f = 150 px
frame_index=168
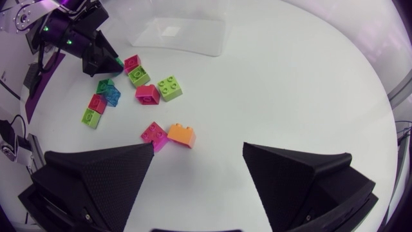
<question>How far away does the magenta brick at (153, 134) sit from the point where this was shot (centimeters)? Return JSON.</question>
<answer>{"result_cm": 20.2}</answer>
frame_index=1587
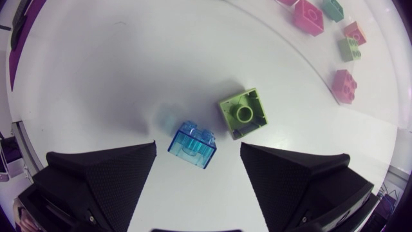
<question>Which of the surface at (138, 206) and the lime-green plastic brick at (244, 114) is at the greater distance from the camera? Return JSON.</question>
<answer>{"result": "surface at (138, 206)"}</answer>
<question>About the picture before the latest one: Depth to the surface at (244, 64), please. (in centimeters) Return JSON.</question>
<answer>{"result_cm": 26.3}</answer>
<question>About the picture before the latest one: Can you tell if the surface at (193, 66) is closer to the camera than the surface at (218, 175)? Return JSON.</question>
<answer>{"result": false}</answer>
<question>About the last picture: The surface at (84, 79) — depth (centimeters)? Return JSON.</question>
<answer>{"result_cm": 13.0}</answer>
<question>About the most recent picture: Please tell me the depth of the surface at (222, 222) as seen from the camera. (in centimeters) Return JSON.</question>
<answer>{"result_cm": 14.1}</answer>
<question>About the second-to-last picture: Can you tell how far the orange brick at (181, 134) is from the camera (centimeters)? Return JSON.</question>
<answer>{"result_cm": 18.5}</answer>
